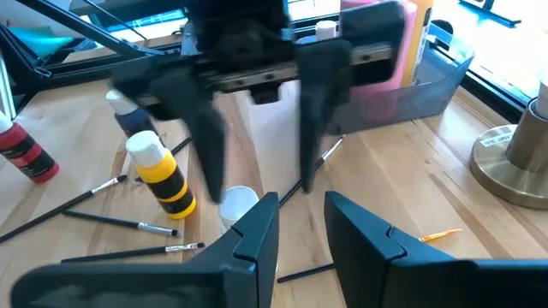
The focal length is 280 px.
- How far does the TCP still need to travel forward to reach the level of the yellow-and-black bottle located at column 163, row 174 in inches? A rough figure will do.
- roughly 5 inches
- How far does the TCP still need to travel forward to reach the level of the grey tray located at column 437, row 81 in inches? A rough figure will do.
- roughly 9 inches
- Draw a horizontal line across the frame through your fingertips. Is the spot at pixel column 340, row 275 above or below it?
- below
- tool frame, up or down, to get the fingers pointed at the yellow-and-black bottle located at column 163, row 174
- down
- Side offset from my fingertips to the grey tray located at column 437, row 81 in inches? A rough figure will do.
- right by 7 inches
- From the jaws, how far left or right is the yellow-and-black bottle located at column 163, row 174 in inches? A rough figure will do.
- left by 5 inches
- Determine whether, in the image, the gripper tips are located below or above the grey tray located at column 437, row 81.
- below
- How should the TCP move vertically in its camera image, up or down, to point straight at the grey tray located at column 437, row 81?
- up
